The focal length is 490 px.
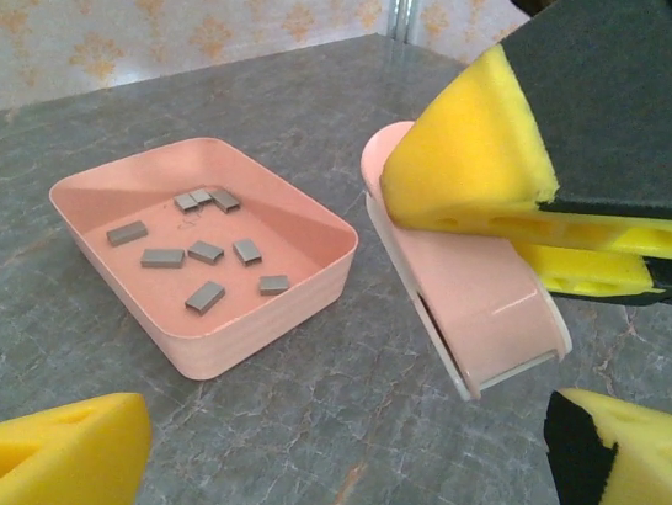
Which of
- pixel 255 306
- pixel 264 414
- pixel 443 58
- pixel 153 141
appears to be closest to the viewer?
pixel 264 414

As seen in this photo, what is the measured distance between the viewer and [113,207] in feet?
1.165

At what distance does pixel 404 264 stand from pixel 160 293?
234mm

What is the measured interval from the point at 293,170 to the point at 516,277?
351 millimetres

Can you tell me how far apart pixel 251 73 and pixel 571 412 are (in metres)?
0.614

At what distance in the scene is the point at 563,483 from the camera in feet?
0.287

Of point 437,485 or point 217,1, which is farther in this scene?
point 217,1

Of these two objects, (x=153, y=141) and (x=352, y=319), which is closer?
(x=352, y=319)

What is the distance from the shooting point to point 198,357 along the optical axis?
0.242m

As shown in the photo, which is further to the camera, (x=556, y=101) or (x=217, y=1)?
(x=217, y=1)

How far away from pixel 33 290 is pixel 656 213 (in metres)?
0.333

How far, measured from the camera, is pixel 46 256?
328 mm

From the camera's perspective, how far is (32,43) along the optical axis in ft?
1.593

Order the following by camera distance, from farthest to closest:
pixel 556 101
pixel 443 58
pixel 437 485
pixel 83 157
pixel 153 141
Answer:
pixel 443 58, pixel 153 141, pixel 83 157, pixel 437 485, pixel 556 101

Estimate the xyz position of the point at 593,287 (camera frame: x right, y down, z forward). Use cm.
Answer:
(6.8, 0.9, 12.7)

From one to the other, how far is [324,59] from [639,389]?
565 mm

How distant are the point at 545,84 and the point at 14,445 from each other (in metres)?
0.108

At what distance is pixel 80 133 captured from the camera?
1.525 ft

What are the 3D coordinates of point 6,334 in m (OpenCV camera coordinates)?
(-0.189, 0.047, 0.277)

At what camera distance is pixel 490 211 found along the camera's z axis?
9.2 centimetres

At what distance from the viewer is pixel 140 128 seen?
1.574 feet

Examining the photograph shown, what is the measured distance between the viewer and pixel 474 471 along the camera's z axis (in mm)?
233

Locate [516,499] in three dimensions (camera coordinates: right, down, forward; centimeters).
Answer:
(8.3, 11.3, 22.4)
